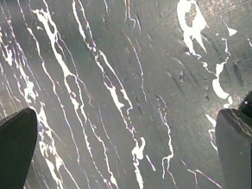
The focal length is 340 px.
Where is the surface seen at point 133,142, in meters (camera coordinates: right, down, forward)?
(0.005, 0.032, 0.230)

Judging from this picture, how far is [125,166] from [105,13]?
111 millimetres

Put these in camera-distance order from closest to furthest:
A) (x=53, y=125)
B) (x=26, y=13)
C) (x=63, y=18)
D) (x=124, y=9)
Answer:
(x=124, y=9)
(x=63, y=18)
(x=26, y=13)
(x=53, y=125)

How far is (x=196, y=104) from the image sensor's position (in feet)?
0.554

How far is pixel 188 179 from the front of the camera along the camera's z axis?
19.4cm

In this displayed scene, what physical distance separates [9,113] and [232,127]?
39.1 cm

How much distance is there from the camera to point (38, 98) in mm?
353

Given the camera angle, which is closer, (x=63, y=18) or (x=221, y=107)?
(x=221, y=107)

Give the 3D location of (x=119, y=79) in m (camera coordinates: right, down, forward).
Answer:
(-0.004, -0.010, 0.218)

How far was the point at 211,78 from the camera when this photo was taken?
15.5 cm

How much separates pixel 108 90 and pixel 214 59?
9.8 centimetres

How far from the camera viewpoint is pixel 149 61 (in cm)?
18.7

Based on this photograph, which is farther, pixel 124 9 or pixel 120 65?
pixel 120 65

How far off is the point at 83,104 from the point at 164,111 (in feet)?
0.323

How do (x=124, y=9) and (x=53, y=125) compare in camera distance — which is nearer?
(x=124, y=9)

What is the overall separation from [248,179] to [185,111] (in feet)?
0.226

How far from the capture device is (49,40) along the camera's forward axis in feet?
0.936

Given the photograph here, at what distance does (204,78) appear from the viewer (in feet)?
0.520

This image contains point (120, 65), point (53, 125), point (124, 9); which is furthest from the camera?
point (53, 125)

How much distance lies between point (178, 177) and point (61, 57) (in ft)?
0.449

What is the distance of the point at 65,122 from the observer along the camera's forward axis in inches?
12.39

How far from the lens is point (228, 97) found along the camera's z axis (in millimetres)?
151

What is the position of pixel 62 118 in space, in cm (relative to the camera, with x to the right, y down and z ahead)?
(-5.8, 2.2, 31.7)
